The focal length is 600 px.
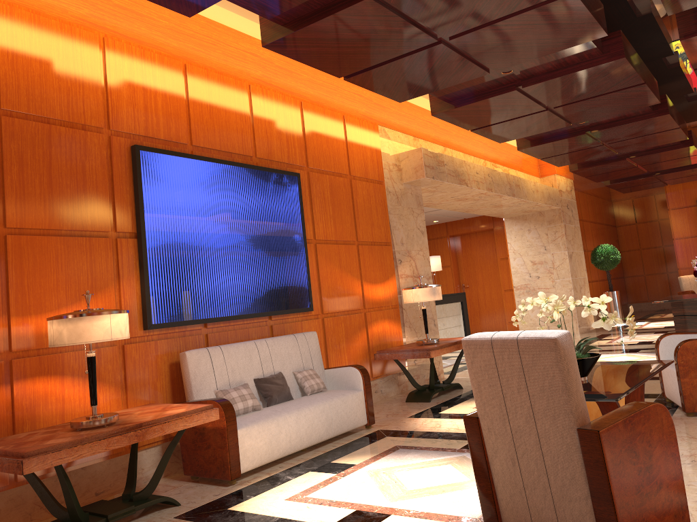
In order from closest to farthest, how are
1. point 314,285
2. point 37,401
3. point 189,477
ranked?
point 37,401, point 189,477, point 314,285

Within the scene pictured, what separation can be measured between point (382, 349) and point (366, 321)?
447mm

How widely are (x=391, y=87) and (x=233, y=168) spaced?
1.81 meters

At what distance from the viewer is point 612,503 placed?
2340 mm

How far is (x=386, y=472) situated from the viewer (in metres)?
4.10

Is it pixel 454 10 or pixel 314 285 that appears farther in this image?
pixel 314 285

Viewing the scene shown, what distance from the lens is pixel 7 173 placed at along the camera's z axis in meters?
3.96

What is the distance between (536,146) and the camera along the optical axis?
9397mm

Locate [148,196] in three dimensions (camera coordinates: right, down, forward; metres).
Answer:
(-1.58, -0.32, 4.77)

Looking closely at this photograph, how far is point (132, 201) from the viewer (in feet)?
15.4

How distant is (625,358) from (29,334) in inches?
296

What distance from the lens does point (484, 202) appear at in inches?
436

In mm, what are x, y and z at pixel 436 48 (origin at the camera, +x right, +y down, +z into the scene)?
(767, -1641, 5247)

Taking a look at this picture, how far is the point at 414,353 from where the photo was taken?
6488 mm

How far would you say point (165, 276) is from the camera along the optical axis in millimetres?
4787

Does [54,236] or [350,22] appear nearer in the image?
[54,236]

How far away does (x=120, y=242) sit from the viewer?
4.57m

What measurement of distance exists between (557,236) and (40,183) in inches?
441

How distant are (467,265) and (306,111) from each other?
34.0ft

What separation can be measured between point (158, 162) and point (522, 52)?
3.38 metres

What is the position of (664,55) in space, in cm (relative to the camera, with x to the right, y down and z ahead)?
(446, -257, 852)

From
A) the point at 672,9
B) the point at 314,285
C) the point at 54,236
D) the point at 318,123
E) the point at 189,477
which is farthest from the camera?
the point at 318,123

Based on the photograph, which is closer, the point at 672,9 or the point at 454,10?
the point at 454,10
